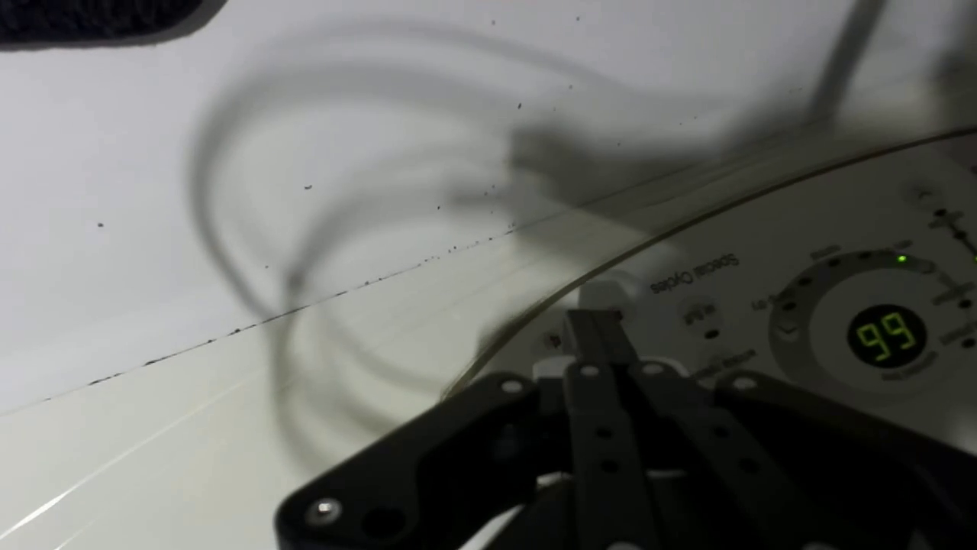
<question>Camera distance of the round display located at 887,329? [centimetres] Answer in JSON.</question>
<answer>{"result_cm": 22.9}</answer>
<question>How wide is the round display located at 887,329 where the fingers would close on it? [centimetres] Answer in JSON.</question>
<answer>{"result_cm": 3.2}</answer>
